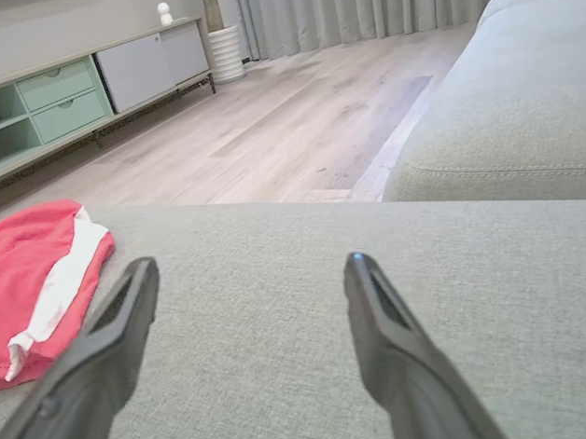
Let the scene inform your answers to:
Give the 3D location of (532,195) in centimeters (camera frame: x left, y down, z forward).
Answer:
(-24.8, -2.5, 50.4)

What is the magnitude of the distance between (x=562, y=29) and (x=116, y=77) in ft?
6.775

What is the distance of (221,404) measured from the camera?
0.755ft

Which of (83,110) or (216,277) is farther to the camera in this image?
(83,110)

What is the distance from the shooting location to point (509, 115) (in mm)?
580

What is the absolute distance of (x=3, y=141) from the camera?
6.618 feet

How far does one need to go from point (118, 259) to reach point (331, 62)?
9.705ft

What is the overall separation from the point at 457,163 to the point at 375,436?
0.412 meters

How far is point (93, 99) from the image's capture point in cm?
224.1

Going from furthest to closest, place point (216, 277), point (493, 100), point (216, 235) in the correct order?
point (493, 100) → point (216, 235) → point (216, 277)

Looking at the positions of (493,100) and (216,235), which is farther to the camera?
(493,100)

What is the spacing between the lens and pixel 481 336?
238 millimetres

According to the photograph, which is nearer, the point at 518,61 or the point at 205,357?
the point at 205,357

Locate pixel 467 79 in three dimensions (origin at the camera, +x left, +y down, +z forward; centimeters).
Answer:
(-27.9, -22.5, 77.9)

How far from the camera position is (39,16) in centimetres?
232.4

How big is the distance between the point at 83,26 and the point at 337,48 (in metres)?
1.895

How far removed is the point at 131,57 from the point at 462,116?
223.1 centimetres

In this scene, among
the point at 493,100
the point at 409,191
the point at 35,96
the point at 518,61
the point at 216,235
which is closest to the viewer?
the point at 216,235

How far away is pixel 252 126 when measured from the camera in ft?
7.109

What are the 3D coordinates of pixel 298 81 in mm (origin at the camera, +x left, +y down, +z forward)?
(-26, -838, 2839)

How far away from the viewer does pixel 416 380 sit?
77 millimetres

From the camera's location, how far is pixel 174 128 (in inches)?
98.01

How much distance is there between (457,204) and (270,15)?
149.64 inches
